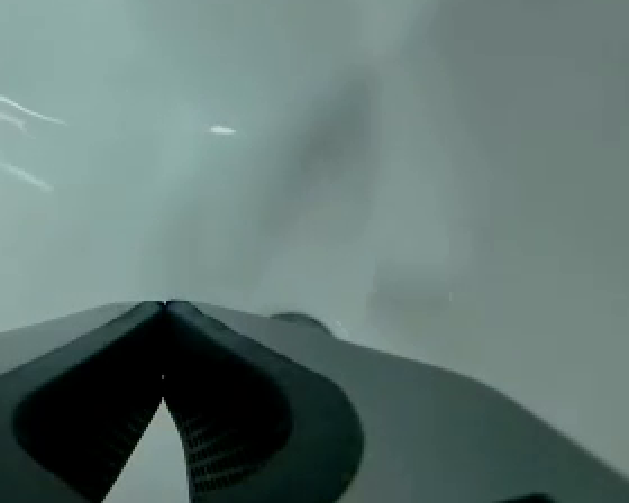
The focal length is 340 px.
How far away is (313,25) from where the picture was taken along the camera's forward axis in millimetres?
203

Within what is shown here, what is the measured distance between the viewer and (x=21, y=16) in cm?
16.8

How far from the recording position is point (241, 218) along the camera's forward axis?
272 mm

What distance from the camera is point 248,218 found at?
273 mm

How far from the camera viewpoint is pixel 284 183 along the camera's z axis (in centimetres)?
26.1

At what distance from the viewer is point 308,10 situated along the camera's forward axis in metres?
0.198

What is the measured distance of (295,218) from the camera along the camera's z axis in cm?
26.7

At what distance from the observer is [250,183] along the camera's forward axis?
0.861 ft

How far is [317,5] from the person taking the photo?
195 mm
